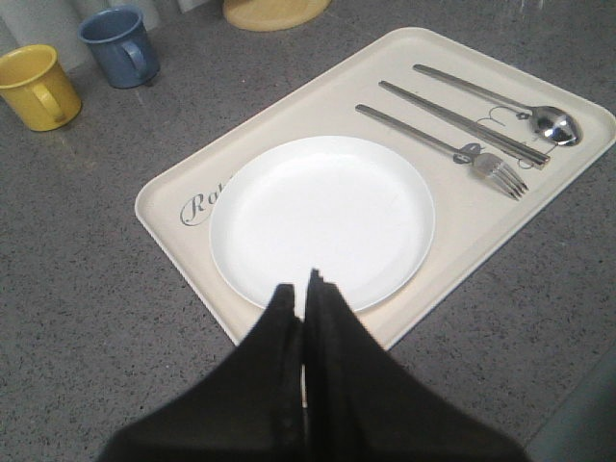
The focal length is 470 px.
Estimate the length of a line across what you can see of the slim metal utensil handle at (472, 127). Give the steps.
True size ~ 18.8 cm
Edges: (379, 83), (545, 163)
Size in the image = sqrt((545 - 379)**2 + (163 - 83)**2) = 184 px
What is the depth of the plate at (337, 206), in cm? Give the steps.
True size ~ 18.3 cm
Edges: (210, 234), (434, 215)
Size in the image = sqrt((434 - 210)**2 + (234 - 215)**2) = 225 px
Distance from the camera = focal length * true size / size in the image = 470 * 18.3 / 225 = 38.2 cm
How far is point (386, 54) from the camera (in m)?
0.54
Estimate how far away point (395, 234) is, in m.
0.38
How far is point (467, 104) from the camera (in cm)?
46.9
